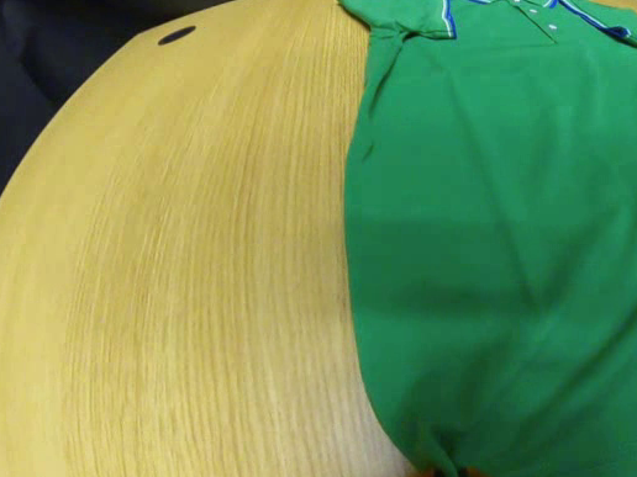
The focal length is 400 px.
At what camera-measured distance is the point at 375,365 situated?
148 millimetres

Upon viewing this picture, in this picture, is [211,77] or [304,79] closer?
[304,79]

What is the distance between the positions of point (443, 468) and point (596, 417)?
66 mm

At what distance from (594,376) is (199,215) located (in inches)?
8.40

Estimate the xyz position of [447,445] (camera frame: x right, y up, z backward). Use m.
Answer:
(0.044, -0.087, -0.122)

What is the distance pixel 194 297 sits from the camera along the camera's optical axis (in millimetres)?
187

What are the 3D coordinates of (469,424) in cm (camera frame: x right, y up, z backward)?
(5.3, -7.8, -12.3)

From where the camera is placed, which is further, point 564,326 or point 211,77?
point 211,77

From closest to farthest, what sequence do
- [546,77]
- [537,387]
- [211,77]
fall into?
[537,387] → [546,77] → [211,77]

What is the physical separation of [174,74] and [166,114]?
0.323 feet

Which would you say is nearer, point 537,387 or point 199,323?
point 537,387

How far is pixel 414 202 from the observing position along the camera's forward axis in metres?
0.186

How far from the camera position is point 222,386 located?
0.160m

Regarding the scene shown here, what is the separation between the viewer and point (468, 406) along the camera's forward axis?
0.416ft

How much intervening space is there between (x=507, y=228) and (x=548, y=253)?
0.91 inches

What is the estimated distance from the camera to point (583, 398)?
113 mm

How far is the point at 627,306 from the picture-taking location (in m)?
0.127

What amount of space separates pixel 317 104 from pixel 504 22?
219 mm

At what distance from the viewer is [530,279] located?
14.8cm

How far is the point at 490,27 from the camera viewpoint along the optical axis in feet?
0.967

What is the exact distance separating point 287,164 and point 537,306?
15.6 cm

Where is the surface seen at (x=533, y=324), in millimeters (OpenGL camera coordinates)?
(84, -37, -135)

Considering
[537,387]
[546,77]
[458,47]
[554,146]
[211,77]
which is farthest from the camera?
[211,77]
